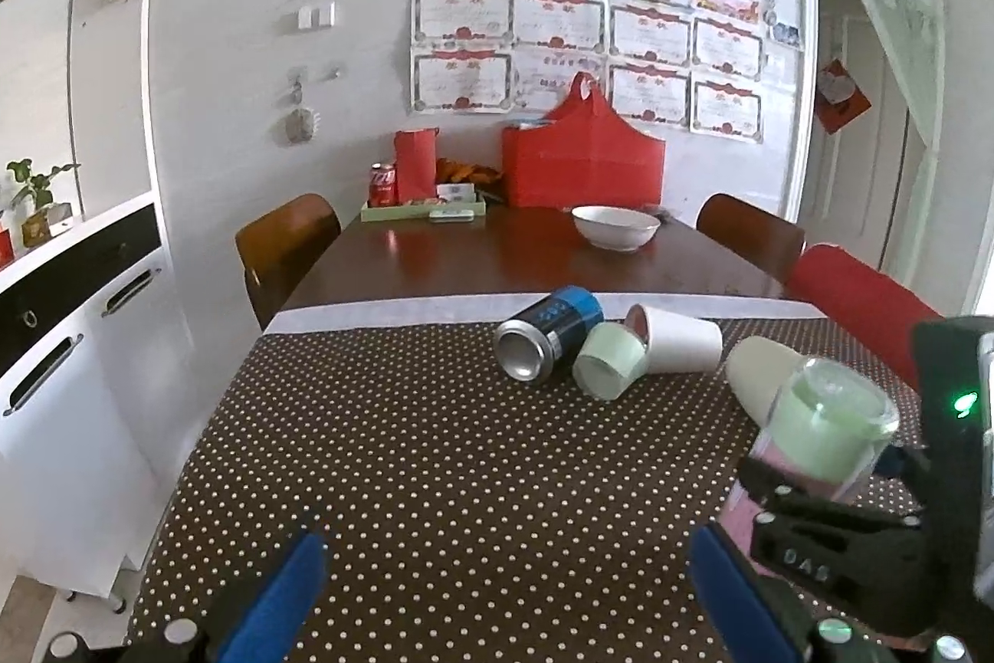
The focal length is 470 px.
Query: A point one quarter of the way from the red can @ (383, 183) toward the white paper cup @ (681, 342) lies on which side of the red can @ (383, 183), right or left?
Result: right
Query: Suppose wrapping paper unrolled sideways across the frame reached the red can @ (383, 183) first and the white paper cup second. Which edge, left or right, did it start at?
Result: left
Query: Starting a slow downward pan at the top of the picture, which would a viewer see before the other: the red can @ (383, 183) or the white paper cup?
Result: the red can
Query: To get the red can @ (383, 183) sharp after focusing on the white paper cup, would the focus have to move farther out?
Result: yes
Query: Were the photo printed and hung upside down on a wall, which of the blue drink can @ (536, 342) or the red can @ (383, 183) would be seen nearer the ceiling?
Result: the blue drink can
